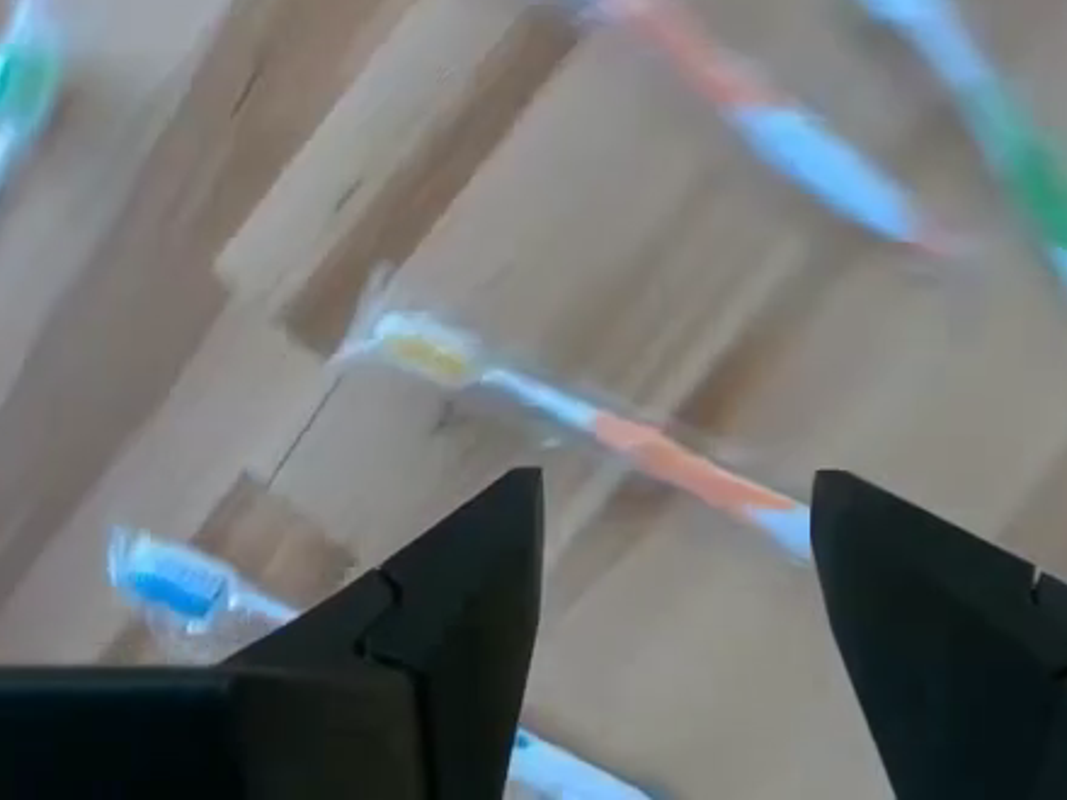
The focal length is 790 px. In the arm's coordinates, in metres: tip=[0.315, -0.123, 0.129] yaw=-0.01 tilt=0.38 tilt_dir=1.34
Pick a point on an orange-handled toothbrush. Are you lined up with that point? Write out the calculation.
Orange-handled toothbrush: pixel (622, 435)
Going straight down, the gripper lands at: (602, 442)
Error right in the picture ~ 0.006 m
Error up in the picture ~ 0.002 m
Picture right, in the arm's axes = (cos(yaw), sin(yaw)) = (cos(-0.01), sin(-0.01)) = (1.000, -0.010)
Picture up, in the arm's axes = (-sin(yaw), cos(yaw)) = (0.010, 1.000)
Move = error right * picture right + error up * picture up = 0.006 * (1.000, -0.010) + 0.002 * (0.010, 1.000) = (0.006, 0.002) m
Goal = tip + move = (0.315, -0.123) + (0.006, 0.002) = (0.321, -0.121) m
Distance to move = sqrt(0.006**2 + 0.002**2) = 0.006 m
Lined up (within 0.02 m)? 0.006 < 0.02, so yes
